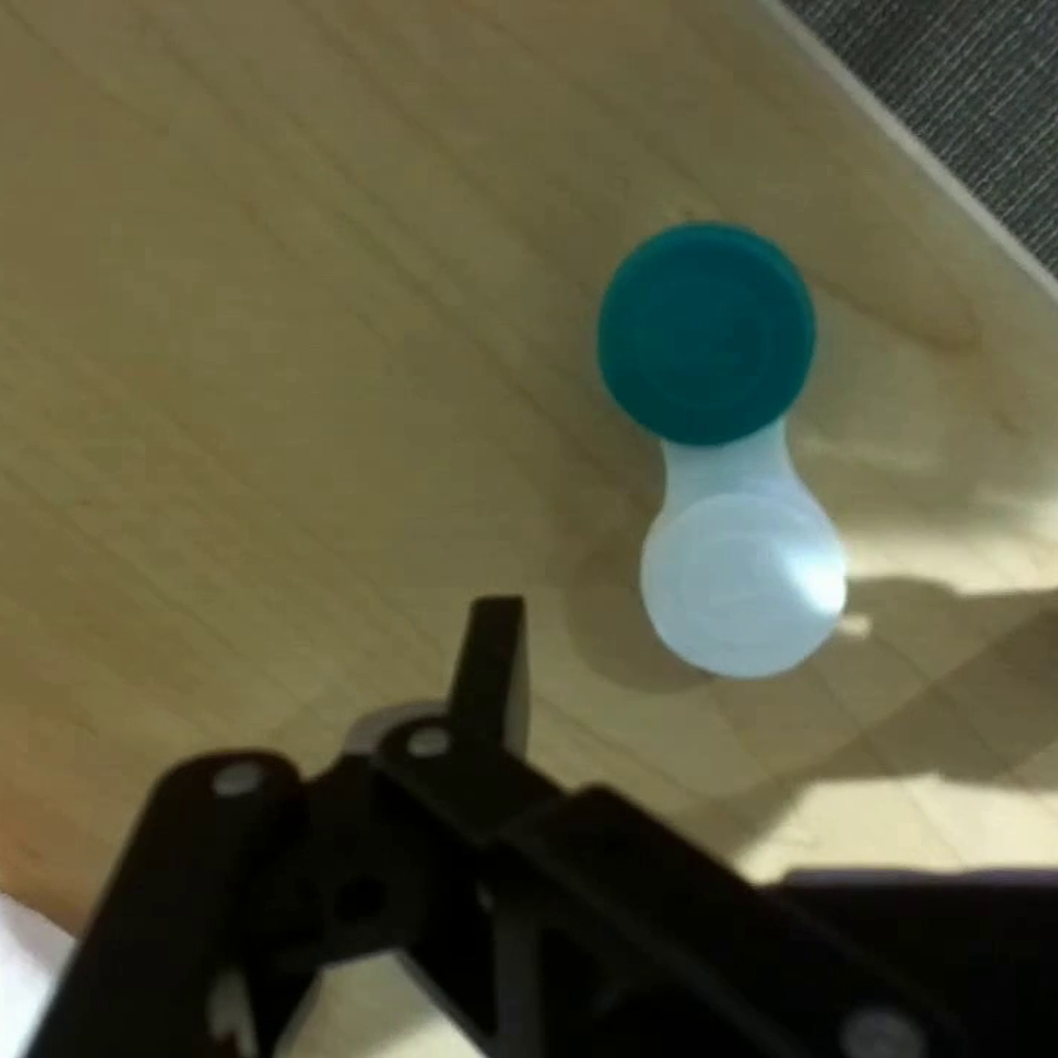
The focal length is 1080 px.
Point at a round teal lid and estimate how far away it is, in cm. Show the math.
Position in the image: (704, 325)
Edge pixels: (706, 224), (706, 444)
Span in pixels = 444 - 224 = 220 px
Physical span ≈ 2.9 cm
Distance = focal length · physical span / span in pixels = 1080 · 2.9 / 220 = 14.2 cm
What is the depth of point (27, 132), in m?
0.158
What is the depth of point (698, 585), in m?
0.154
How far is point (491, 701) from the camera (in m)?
0.126
